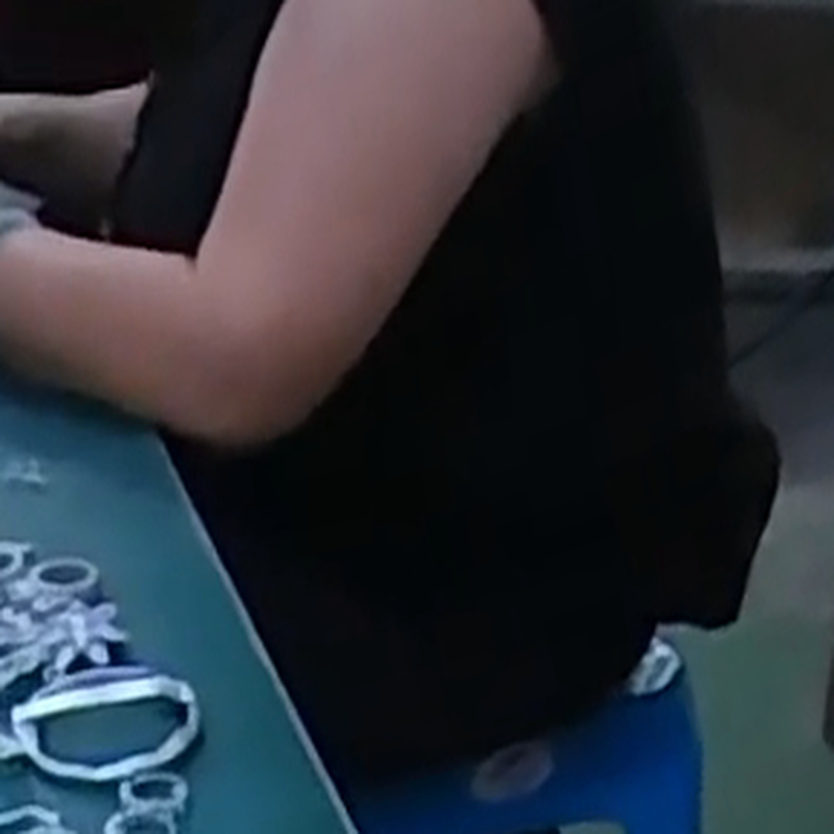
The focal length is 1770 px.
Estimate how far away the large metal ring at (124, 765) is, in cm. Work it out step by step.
Endpoints: (17, 743), (201, 711)
Actual size ≈ 6.1 cm
Apparent size = √((201 − 17)² + (743 − 711)²) = 187 px
Depth = focal length × actual size / apparent size = 1770 × 6.1 / 187 = 57.7 cm
